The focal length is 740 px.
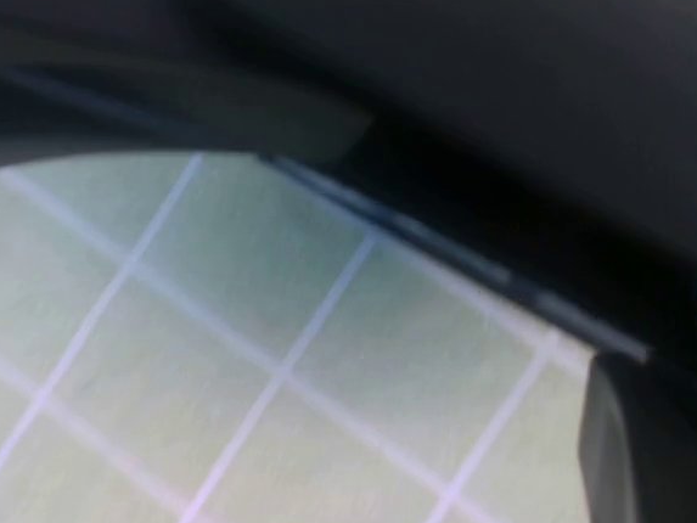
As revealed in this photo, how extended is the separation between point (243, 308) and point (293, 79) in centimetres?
7.3

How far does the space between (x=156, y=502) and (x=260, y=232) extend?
0.070 meters

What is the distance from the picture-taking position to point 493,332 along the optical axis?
0.173 meters

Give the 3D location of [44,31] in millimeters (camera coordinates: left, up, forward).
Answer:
(42, 32, 103)

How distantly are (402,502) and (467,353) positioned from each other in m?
0.038

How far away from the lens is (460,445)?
171mm

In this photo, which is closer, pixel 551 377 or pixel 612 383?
pixel 612 383

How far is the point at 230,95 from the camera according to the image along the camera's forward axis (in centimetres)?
11.9

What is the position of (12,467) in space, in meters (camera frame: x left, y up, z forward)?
(0.084, -0.052, 0.187)

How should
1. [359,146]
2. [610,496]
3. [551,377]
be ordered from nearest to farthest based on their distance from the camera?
1. [610,496]
2. [359,146]
3. [551,377]

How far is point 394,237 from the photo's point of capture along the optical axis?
0.178m

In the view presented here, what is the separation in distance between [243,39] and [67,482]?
12.2 cm

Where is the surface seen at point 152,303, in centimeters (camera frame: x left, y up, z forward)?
(4.9, -1.1, 18.5)

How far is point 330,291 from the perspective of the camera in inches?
7.05

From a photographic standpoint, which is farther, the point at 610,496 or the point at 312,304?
the point at 312,304

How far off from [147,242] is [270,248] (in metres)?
0.032

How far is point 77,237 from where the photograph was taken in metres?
0.190

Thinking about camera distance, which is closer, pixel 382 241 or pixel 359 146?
pixel 359 146

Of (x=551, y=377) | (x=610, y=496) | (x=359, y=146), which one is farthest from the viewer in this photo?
(x=551, y=377)

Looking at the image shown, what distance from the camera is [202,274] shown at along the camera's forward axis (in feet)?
0.604

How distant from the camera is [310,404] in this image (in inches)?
6.97

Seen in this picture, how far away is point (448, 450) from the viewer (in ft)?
0.563

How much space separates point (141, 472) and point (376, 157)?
97mm
